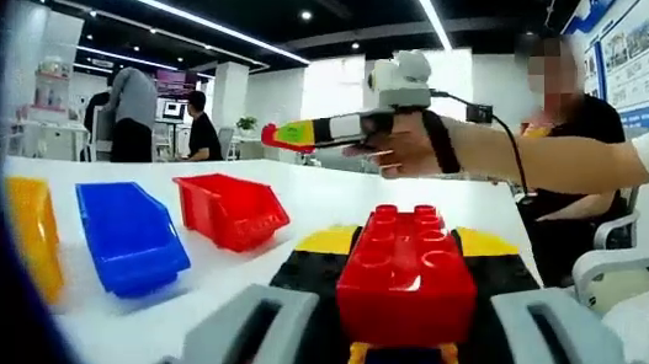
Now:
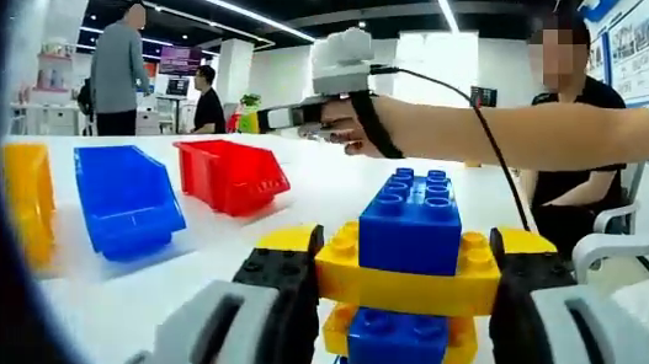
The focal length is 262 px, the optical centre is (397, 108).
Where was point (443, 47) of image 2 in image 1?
[438, 65]
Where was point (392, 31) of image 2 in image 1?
[385, 51]
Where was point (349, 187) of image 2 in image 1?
[347, 218]
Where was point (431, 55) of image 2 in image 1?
hidden
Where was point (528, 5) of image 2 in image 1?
[518, 20]
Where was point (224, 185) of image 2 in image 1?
[225, 221]
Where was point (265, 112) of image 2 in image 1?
moved
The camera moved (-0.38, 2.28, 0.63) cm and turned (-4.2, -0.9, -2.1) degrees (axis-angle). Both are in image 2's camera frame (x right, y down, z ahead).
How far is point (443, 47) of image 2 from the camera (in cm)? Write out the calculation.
Same point in image 1: (438, 65)
Lens distortion: small
Without the rotation = (438, 65) rotated by (4.2, 0.9, 2.1) degrees = (445, 47)
Disparity in x = 445 - 443 = 2 px, too small to triangulate
Depth ≈ 453.2 cm
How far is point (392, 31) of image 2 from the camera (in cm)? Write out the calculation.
Same point in image 1: (385, 51)
Lens distortion: small
Without the rotation = (385, 51) rotated by (4.2, 0.9, 2.1) degrees = (391, 30)
Disparity in x = 391 - 392 = -1 px, too small to triangulate
Depth ≈ 483.8 cm
